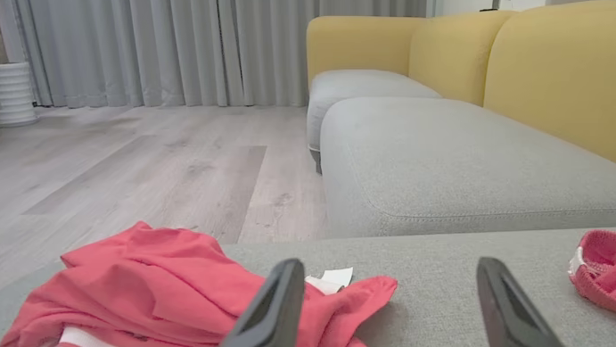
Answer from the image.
Point column 208, row 25 is farther from the camera than point column 181, row 324 by 3.4 m.
The range from the camera to point column 461, row 119 is 1.1 m.
Checking point column 6, row 185 against point column 283, row 231, the farther from the camera turns out to be point column 6, row 185.
Straight-line distance, point column 208, row 25 to point column 181, row 324: 3.7 m.
The vector from point column 6, row 185 to point column 461, row 119 has a length of 1.8 m.
Measured from the camera, point column 278, row 111 is 3.5 m away.
